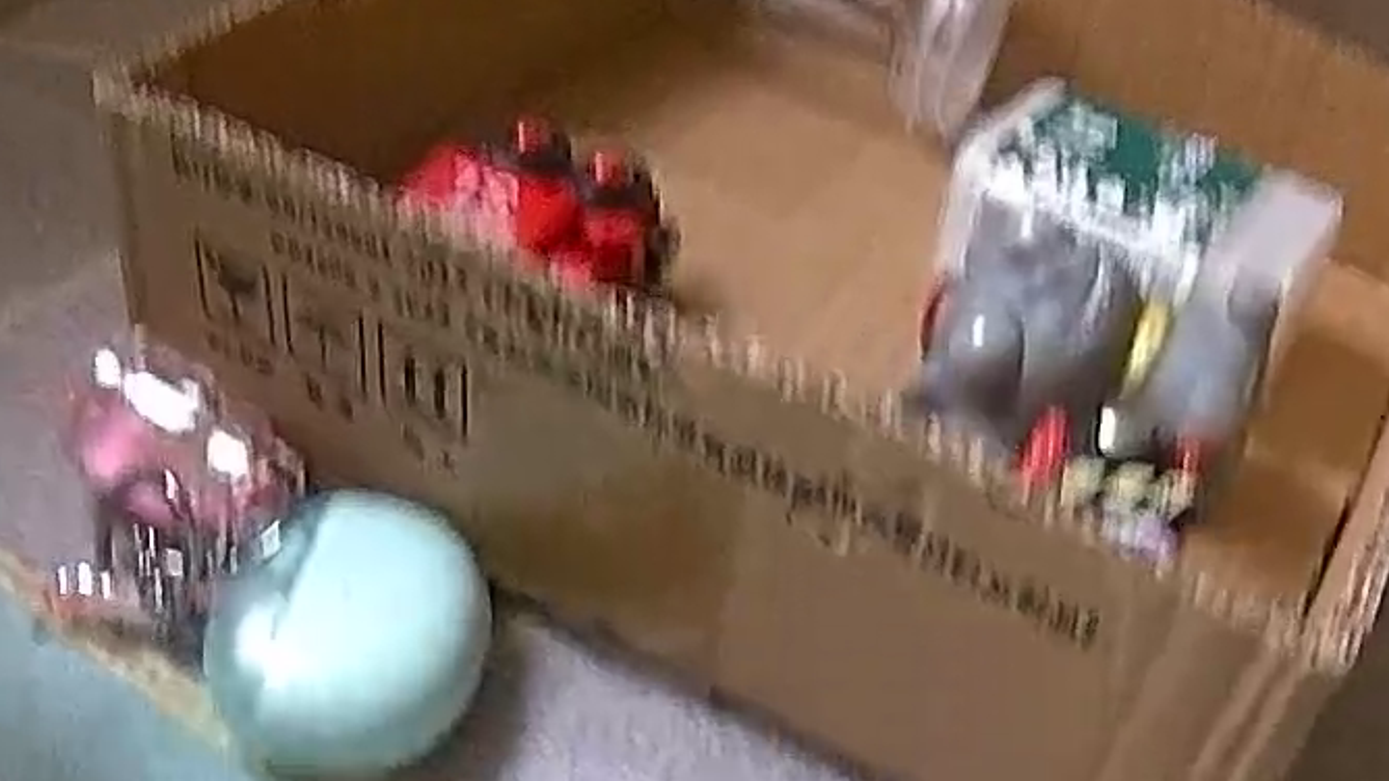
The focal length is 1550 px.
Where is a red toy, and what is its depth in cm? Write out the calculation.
Position in the image: (526, 192)
Edges: (450, 143), (672, 251)
Size in the image = sqrt((672 - 450)^2 + (251 - 143)^2) = 247 px
True size: about 5.5 cm
Depth = focal length * true size / size in the image = 1550 * 5.5 / 247 = 34.5 cm
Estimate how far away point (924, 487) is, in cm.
23.0
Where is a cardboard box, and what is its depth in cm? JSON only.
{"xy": [698, 472], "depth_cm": 25.5}
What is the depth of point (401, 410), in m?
0.289
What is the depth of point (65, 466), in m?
0.323
